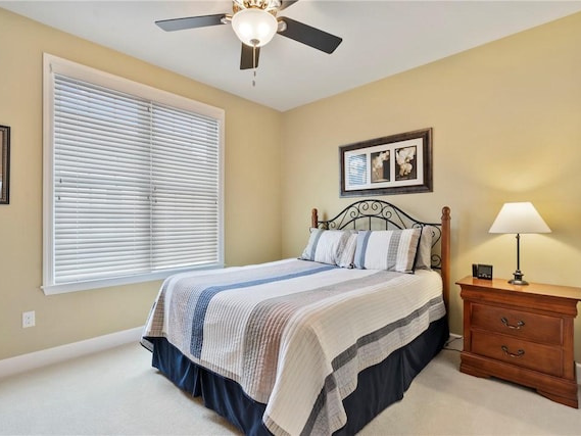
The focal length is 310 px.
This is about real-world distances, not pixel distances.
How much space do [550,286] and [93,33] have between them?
163 inches

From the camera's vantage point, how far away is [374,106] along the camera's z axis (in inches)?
138

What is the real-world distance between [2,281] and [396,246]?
3145 millimetres

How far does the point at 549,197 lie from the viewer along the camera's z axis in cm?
244

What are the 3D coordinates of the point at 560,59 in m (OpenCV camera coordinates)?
(2.08, -1.22, 2.41)

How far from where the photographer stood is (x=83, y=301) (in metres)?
2.72

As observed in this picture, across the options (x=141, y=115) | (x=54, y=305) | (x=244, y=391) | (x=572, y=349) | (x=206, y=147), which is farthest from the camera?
(x=206, y=147)

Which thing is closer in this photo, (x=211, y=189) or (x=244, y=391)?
(x=244, y=391)

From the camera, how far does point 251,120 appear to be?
4150 mm

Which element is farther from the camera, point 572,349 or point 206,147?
point 206,147

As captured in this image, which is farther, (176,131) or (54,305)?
(176,131)

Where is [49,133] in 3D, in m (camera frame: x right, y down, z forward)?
(-1.96, -0.69, 2.52)

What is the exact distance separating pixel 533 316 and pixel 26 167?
389 centimetres

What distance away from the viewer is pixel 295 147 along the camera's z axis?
14.3 ft

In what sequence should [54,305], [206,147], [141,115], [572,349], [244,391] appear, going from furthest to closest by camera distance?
1. [206,147]
2. [141,115]
3. [54,305]
4. [572,349]
5. [244,391]

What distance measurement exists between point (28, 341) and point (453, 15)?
164 inches

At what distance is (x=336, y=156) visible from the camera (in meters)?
3.88

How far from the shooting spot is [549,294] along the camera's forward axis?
2.05 meters

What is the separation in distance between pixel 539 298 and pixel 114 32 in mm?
3818

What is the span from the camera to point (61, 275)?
2.59 meters

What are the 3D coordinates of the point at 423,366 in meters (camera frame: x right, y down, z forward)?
(1.05, 1.17, 2.46)

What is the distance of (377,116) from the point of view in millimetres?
3481

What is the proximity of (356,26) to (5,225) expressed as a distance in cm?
313
